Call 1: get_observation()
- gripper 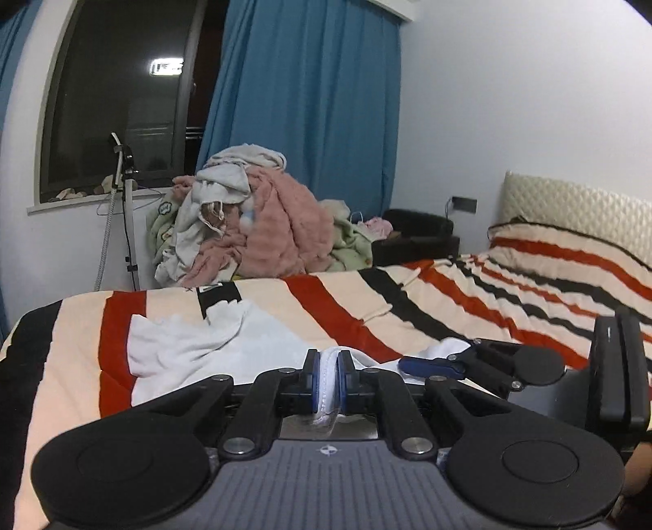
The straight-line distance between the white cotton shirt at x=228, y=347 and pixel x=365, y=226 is 5.1ft.
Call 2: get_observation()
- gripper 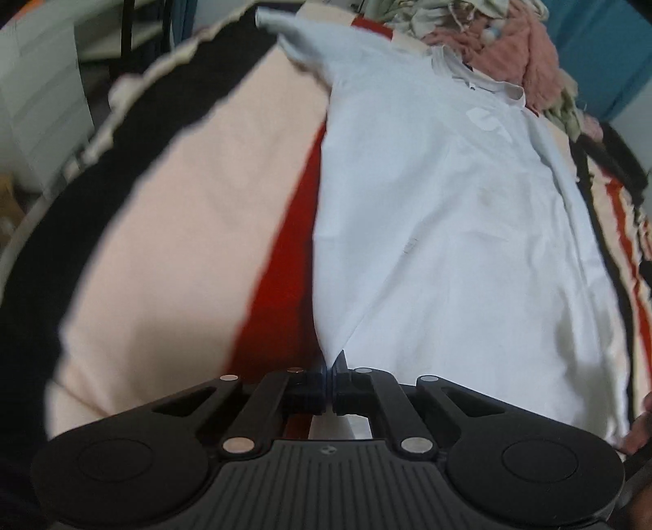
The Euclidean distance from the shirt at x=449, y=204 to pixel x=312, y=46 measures 1.0ft.
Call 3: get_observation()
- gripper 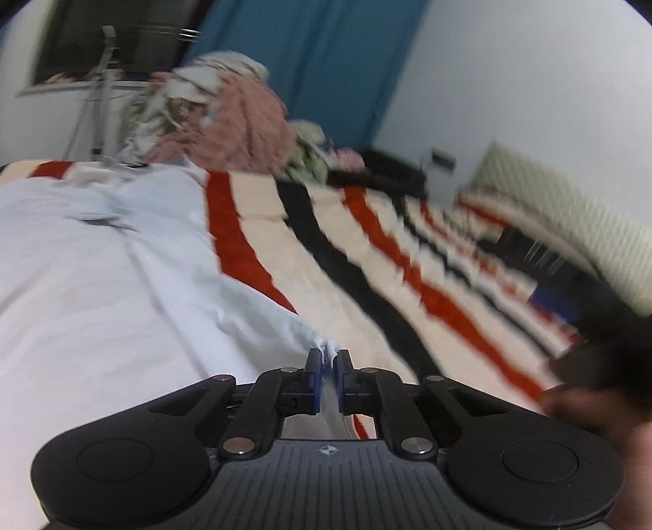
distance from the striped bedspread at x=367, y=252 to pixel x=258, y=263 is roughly 0.9ft
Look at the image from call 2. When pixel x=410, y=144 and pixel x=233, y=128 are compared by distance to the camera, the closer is pixel x=233, y=128.
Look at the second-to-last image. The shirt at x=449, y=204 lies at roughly 1.0ft from the camera.
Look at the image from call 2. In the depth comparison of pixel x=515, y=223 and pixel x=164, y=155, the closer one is pixel x=164, y=155.
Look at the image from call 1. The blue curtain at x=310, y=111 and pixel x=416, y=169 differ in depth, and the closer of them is the blue curtain at x=310, y=111.
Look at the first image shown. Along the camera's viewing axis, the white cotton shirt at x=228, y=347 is 1.5ft out.
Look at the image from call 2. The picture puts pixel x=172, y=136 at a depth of 0.8ft.
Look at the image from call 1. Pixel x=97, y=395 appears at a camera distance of 0.9ft.
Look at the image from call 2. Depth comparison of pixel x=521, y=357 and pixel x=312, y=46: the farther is pixel x=312, y=46.
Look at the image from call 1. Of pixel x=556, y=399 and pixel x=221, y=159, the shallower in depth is pixel x=556, y=399.
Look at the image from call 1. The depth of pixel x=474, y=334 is 2.0ft.
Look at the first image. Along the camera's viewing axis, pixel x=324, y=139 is 6.1ft out.
